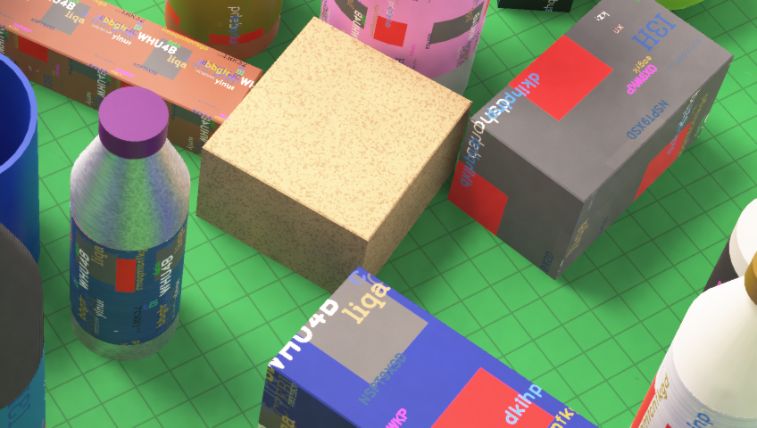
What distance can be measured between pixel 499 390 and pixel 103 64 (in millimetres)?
282

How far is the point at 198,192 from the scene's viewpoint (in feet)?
3.247

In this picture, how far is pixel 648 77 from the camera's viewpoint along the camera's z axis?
1.008 meters

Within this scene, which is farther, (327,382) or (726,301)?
(327,382)

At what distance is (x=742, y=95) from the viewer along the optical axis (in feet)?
3.625

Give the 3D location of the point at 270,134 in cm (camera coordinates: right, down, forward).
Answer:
(-5.4, -4.0, 96.8)

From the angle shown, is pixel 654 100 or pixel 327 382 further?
pixel 654 100

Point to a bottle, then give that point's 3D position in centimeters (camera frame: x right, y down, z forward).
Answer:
(128, 229), at (-11.1, 0.7, 86.0)

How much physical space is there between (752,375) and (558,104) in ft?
0.701

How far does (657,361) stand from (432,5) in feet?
0.708

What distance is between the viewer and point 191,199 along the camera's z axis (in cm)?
101.4

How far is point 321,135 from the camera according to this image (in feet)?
3.190

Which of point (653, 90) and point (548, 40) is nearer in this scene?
point (653, 90)

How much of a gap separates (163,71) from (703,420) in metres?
0.343

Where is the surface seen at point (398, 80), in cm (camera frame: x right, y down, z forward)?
(1.0, -6.9, 99.9)

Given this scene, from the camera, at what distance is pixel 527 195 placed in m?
0.984

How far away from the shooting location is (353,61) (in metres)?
1.002

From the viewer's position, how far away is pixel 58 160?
1017mm
